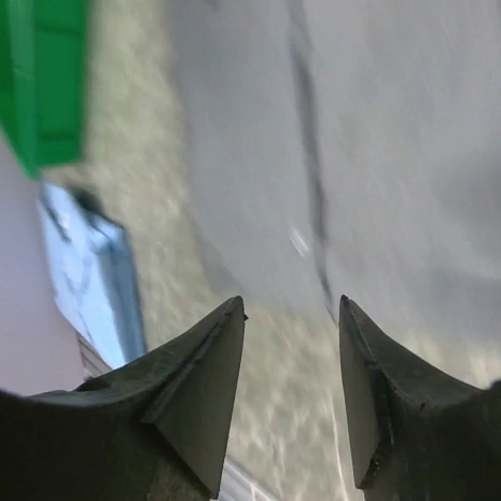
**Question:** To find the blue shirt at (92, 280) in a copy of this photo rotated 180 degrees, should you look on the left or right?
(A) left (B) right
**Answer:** (B) right

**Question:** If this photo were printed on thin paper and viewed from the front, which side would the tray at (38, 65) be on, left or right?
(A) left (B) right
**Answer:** (A) left

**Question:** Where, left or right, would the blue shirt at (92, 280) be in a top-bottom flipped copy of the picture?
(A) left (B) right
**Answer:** (A) left

